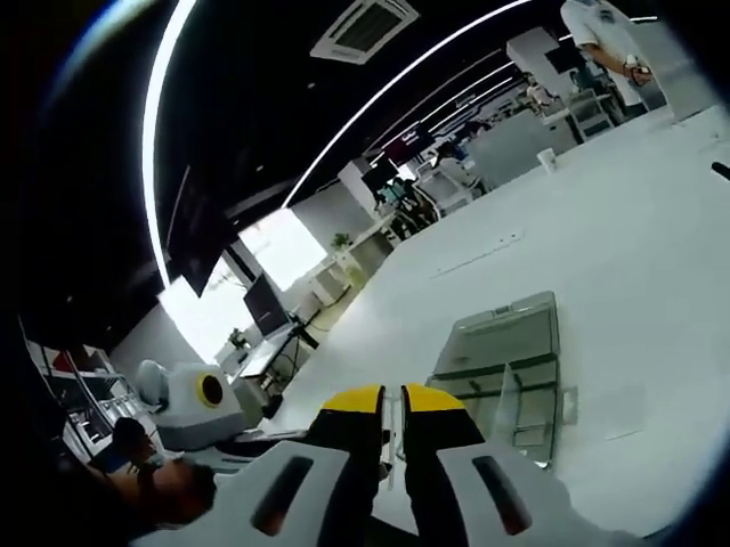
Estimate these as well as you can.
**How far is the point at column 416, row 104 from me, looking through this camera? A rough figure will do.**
440 centimeters.

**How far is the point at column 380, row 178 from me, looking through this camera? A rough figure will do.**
388 centimeters.

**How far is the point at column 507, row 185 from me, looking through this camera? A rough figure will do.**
92 centimeters.

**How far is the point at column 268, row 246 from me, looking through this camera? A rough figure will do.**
480 centimeters.

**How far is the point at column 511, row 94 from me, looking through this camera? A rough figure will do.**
373 centimeters.

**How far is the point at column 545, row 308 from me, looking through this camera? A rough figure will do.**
26 centimeters.

